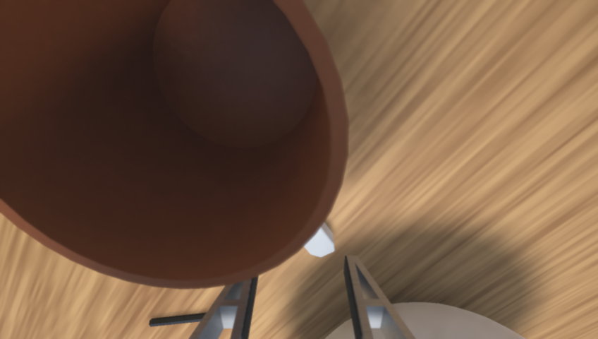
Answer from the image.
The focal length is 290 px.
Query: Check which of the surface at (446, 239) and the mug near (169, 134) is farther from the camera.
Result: the surface at (446, 239)
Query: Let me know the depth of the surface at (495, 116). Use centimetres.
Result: roughly 13cm
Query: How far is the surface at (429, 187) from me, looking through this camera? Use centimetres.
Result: roughly 15cm
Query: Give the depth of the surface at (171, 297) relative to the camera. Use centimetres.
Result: roughly 19cm
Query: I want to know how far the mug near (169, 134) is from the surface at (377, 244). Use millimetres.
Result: roughly 123mm
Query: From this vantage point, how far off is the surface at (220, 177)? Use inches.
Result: roughly 4in
